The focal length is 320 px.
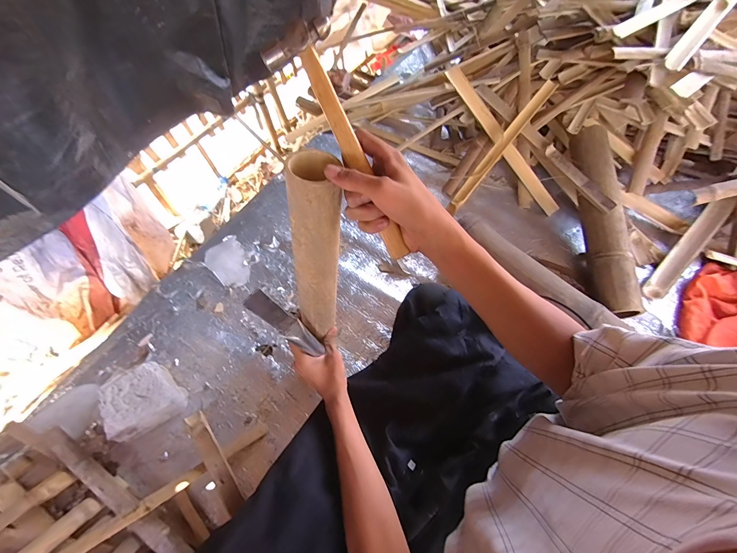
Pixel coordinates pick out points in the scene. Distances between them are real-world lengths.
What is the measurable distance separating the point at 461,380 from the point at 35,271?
1316mm

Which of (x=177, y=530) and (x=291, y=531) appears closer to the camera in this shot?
(x=291, y=531)

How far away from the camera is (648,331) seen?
2.549 feet

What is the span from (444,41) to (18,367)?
2144mm

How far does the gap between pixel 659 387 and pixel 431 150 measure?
962 mm

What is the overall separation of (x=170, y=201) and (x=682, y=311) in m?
1.875

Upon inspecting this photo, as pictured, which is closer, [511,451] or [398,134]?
[511,451]

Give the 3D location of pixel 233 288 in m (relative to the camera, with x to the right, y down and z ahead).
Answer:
(-0.356, 0.032, 0.837)

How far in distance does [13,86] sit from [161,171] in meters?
0.650

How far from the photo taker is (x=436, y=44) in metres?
1.322

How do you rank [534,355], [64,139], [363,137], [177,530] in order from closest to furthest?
[363,137] < [534,355] < [177,530] < [64,139]

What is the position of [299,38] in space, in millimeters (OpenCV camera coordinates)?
(-71, -246, 328)

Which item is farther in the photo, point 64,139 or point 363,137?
point 64,139

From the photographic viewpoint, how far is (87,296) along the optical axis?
1190 millimetres

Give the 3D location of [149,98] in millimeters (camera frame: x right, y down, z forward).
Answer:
(-709, -577, 1031)

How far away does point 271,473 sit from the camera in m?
0.496

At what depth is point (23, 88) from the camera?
0.687 meters

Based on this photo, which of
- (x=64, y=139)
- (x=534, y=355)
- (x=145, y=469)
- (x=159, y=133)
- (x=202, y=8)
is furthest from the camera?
(x=159, y=133)

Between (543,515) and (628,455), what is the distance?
87 millimetres

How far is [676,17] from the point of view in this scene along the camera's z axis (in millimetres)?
756

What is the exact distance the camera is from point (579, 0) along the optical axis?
812 millimetres

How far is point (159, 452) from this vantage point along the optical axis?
0.648 meters

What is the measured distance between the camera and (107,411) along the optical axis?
62.0cm
